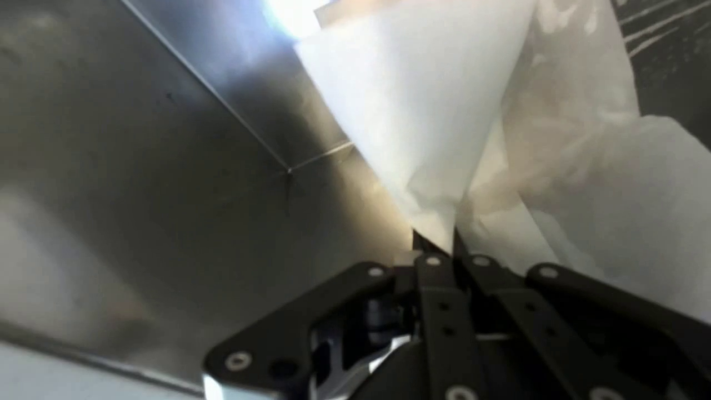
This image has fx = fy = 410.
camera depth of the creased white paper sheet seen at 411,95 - 123 millimeters
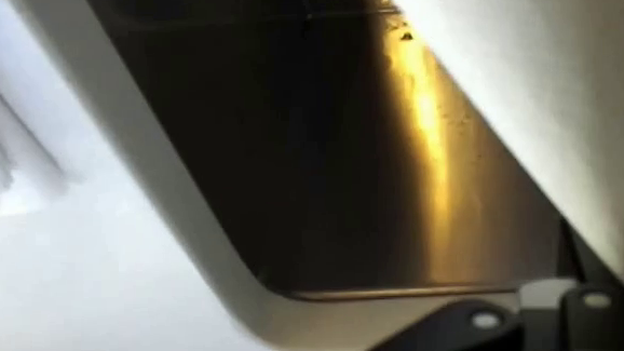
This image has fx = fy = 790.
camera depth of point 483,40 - 128 millimeters
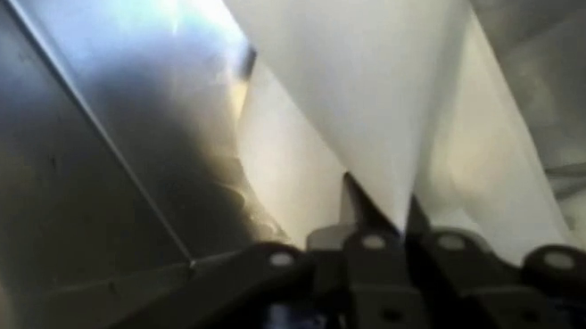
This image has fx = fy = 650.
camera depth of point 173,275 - 260 millimeters
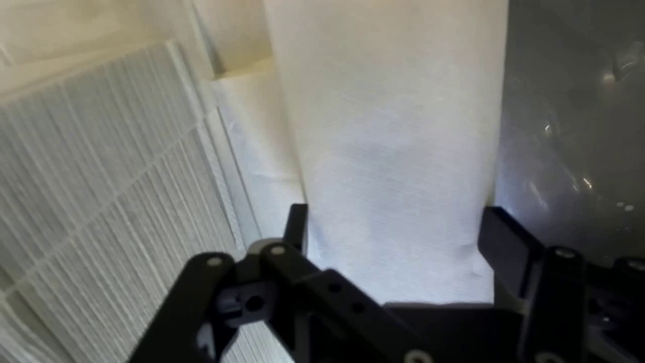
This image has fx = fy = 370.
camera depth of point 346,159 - 141 millimeters
